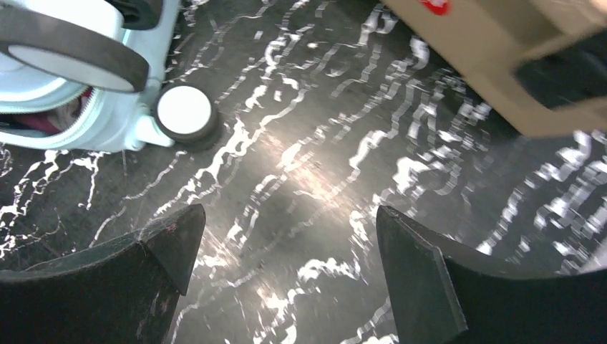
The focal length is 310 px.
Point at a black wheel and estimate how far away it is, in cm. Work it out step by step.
Position in the image: (186, 115)
Endpoints: (157, 101), (220, 128)
Size in the image = sqrt((220 - 157)**2 + (128 - 101)**2) = 69 px
Physical size ~ 6.4 cm
Depth = focal length * physical size / size in the image = 310 * 6.4 / 69 = 28.8 cm
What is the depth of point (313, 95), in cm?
33.9
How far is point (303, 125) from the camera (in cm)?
33.7
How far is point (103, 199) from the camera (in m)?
0.317
